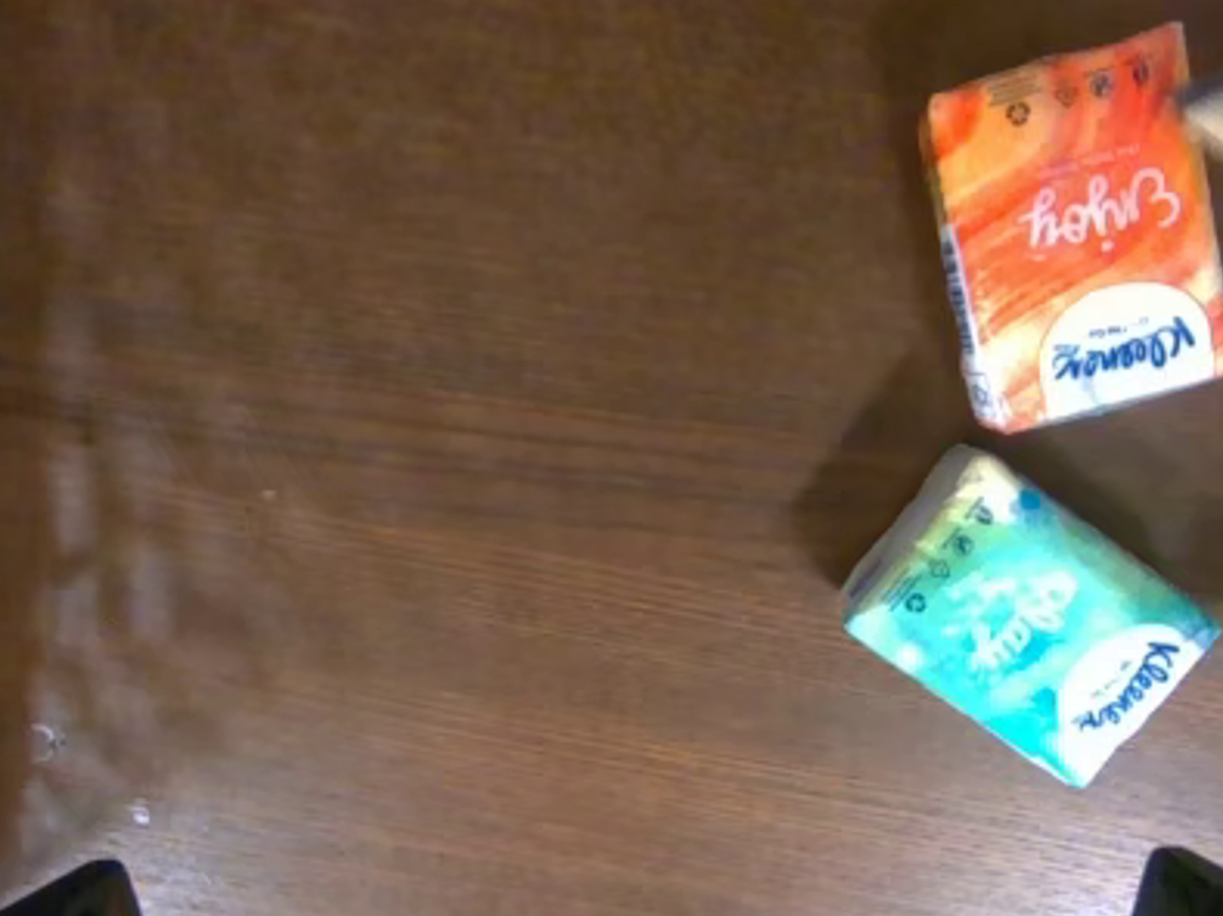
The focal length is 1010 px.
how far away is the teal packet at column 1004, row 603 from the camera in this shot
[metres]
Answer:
0.235 metres
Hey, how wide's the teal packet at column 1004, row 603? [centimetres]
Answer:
5.2 centimetres
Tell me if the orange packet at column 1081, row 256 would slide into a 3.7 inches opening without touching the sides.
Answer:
Yes
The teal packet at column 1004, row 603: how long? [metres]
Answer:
0.076 metres
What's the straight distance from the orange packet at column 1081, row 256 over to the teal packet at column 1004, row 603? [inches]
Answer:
3.1 inches
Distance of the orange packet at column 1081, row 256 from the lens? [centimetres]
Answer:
21.5 centimetres
